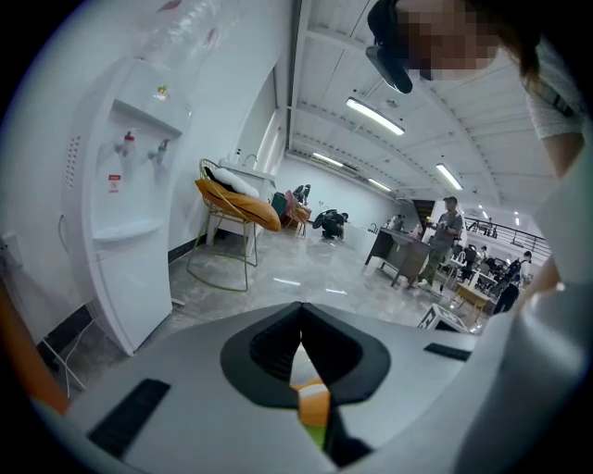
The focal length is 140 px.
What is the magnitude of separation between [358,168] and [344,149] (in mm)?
893

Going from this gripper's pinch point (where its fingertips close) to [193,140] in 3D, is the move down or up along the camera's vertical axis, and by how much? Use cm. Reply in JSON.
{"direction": "up", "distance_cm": 64.3}

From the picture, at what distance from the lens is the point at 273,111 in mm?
2362

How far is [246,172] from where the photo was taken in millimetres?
1109

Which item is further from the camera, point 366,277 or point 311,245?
point 311,245

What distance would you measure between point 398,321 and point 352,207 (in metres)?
4.483

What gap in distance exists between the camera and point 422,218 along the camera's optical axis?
4518mm

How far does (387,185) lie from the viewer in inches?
184.62

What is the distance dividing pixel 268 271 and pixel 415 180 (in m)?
5.481

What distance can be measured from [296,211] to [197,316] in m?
2.578

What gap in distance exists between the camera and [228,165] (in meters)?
1.065

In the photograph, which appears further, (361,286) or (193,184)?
(361,286)

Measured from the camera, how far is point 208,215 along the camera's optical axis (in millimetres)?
1159

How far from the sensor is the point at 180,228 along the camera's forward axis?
2.633 ft

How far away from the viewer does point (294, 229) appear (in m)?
3.495

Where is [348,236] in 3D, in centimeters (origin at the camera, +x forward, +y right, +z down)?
(400.9, 145.7, 0.1)

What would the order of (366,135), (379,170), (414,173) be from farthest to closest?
(379,170)
(414,173)
(366,135)

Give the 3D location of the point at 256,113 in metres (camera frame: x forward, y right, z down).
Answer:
(1.603, -0.635, -1.806)

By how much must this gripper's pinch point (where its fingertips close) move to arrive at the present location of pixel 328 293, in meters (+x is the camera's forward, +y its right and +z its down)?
(1.040, 0.242, 0.438)

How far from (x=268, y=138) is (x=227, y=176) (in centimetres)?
261.4

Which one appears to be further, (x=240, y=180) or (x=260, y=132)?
(x=260, y=132)

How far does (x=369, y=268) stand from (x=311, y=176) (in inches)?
145.64

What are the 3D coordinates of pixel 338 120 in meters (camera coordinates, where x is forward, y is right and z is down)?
(2.647, 0.908, -2.706)

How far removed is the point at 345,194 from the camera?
4.841 m

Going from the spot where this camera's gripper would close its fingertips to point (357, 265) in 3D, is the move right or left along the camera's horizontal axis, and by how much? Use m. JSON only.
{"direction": "right", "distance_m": 0.960}

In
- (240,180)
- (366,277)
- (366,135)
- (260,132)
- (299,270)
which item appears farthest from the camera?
(366,135)

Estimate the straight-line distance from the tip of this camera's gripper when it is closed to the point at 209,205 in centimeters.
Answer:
85.1
